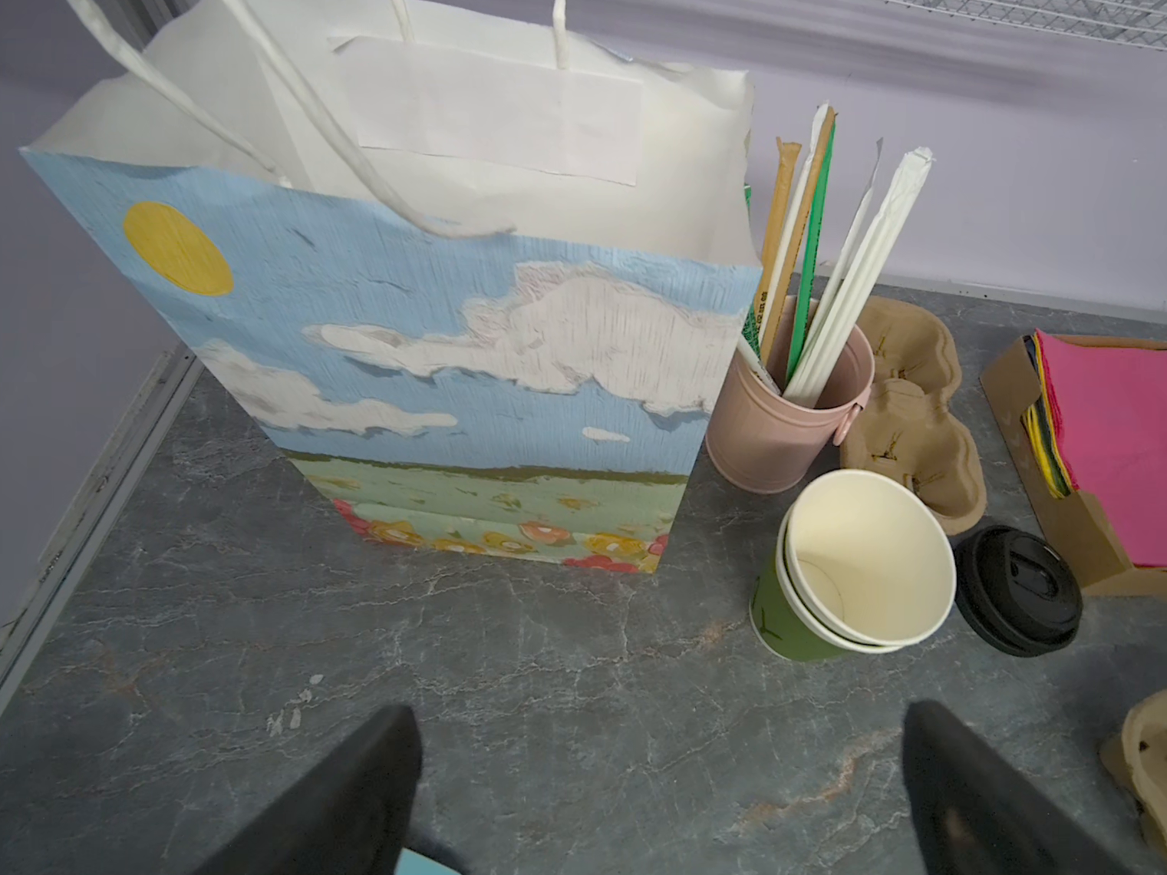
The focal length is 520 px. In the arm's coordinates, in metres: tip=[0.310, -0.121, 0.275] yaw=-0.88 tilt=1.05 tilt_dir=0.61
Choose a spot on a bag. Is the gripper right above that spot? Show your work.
Bag: at (459, 291)
Where the gripper would land: (585, 787)
Gap right in the image ≈ -0.057 m
Gap up in the image ≈ 0.120 m
Image right, in the arm's axes = (cos(yaw), sin(yaw)) = (cos(-0.88), sin(-0.88)) = (0.637, -0.771)
Image up, in the arm's axes = (-sin(yaw), cos(yaw)) = (0.771, 0.637)
Move = gap right × image right + gap up × image up = -0.057 × (0.637, -0.771) + 0.120 × (0.771, 0.637) = (0.056, 0.120) m
New position = tip + move = (0.310, -0.121) + (0.056, 0.120) = (0.366, -0.001) m
Distance to move = √(0.056² + 0.120²) = 0.132 m
Lined up (within 0.02 m)? 0.132 ≥ 0.02, so no
